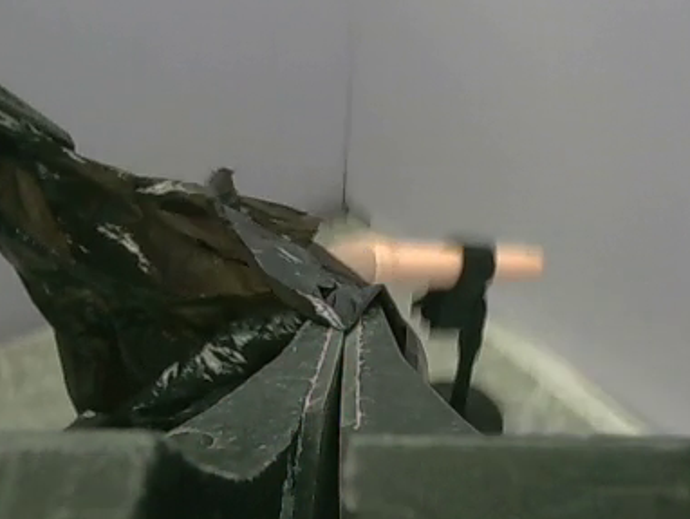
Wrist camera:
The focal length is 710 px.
Question: From the camera, how far is the spot at column 335, row 384 (centimeters)? Leave out the unit.
Answer: 9.7

Question: Does the spot at column 501, row 187 lie beyond 200 cm of the camera? True or false?
Answer: False

Question: Depth estimate for the spot at column 4, row 167, please. (Unit: centimeters) Leave out the unit.
Answer: 30.3

Question: How much distance separates the camera from the spot at column 4, row 58 (centimeters)? Leave out the unit.
Answer: 74.0

Question: Give me the direct distance from the spot at column 4, row 58 to the spot at column 616, row 75. (Unit: centimeters) Leave out the unit.
Answer: 62.9

Question: What's the range from the camera to the spot at column 665, row 93 (centimeters)? Leave out the unit.
Answer: 65.4

